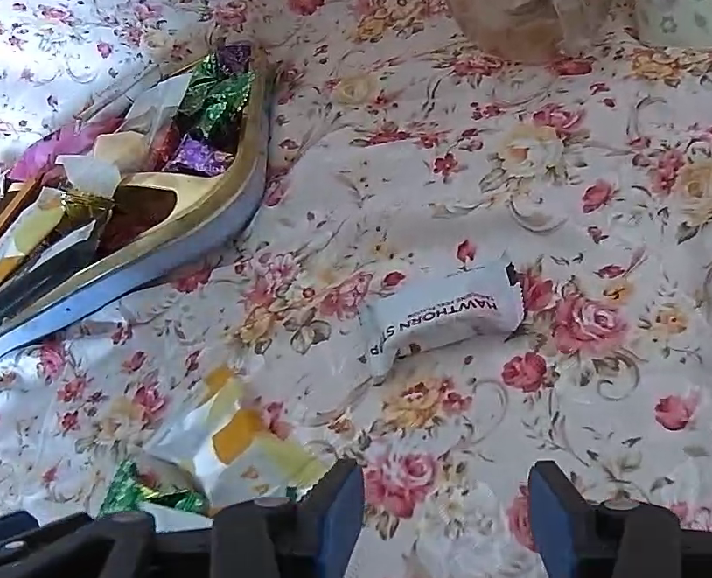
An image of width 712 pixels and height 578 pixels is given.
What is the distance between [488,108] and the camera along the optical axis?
1.080 ft

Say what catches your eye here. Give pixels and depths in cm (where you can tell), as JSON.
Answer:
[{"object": "green foil candy", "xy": [144, 494]}, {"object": "white-and-yellow packet", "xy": [240, 442], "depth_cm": 24.5}, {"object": "gold-lined tin tray", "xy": [153, 267], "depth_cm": 33.5}, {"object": "white hawthorn bar", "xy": [442, 315], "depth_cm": 25.2}]

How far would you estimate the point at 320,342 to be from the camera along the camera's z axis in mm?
280

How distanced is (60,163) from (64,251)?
111 millimetres

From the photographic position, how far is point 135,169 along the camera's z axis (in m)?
0.356

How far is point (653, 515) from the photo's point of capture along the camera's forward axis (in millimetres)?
82

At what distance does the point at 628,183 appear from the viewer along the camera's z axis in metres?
0.262

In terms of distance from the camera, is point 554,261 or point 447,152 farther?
point 447,152

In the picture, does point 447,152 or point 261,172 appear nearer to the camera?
point 447,152

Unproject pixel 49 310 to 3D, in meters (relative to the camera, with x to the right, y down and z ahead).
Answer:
(-0.176, 0.011, 0.344)

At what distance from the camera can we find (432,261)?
0.283 m

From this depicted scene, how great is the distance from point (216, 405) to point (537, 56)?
247 millimetres

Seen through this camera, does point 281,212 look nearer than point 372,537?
No

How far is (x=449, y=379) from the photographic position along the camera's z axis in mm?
243

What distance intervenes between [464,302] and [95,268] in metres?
0.196

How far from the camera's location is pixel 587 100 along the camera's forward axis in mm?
300

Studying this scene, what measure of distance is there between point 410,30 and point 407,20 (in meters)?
0.010

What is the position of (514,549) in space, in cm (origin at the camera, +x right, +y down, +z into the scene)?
(4.9, 8.4, 19.3)
